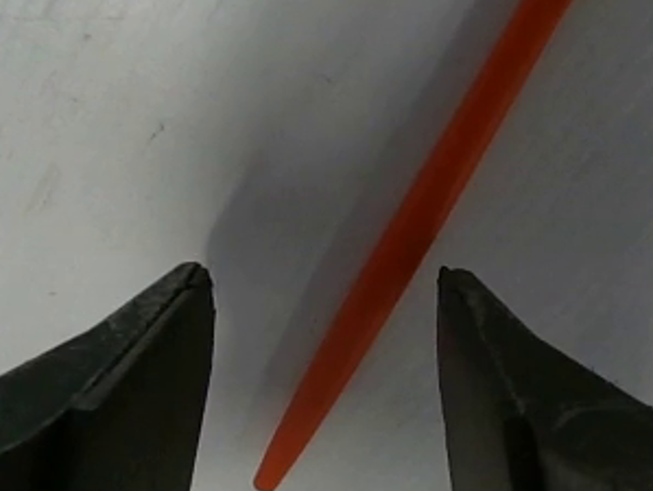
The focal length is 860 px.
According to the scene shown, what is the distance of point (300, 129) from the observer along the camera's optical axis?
0.143 m

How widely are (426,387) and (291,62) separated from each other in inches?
2.76

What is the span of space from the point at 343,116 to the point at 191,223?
34 mm

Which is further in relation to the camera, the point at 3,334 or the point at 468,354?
the point at 3,334

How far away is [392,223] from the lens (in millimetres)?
151

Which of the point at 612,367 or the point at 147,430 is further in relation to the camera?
the point at 612,367

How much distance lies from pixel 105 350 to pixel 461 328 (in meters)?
0.047

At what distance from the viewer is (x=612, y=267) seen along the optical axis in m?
0.153

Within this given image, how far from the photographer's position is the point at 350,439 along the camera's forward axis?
0.177 m

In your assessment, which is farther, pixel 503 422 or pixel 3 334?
pixel 3 334

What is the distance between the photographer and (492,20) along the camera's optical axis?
0.432ft

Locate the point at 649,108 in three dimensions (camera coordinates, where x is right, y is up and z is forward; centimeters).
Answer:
(5.3, 2.3, 13.7)

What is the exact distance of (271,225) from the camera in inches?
6.01

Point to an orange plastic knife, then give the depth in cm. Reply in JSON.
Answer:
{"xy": [542, 29], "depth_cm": 13.2}

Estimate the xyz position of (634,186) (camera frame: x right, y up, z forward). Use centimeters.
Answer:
(5.3, 1.0, 14.5)

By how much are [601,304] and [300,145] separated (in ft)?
0.206

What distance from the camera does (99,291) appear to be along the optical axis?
0.531 ft

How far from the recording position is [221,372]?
170 millimetres
